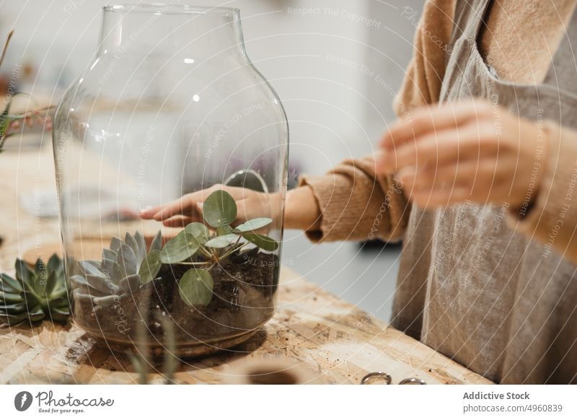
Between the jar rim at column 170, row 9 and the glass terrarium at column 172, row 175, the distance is 169 mm.
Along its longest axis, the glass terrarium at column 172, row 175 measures 358 mm.
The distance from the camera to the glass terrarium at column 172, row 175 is 863 mm.
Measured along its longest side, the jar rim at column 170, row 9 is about 137 mm.
